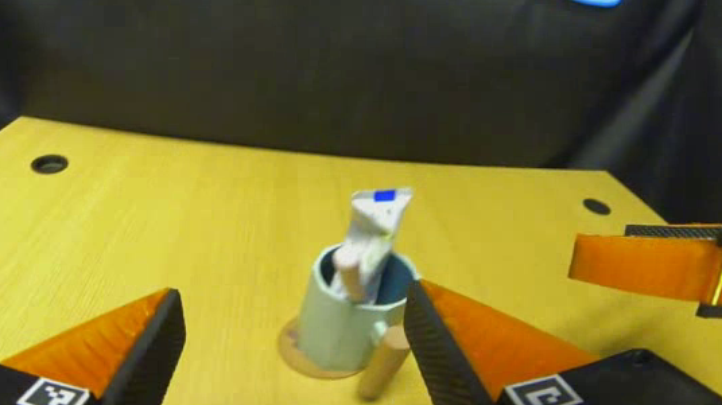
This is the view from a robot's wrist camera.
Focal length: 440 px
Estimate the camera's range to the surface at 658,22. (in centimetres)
The surface at 658,22 sits about 63 cm away.

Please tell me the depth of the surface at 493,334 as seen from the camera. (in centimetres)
About 13 cm.

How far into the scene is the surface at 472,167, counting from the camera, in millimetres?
About 742 mm from the camera.

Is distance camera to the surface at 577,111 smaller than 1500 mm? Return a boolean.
true

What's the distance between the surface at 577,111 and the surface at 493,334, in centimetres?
About 73 cm, straight-line.

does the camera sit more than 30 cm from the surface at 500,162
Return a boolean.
true

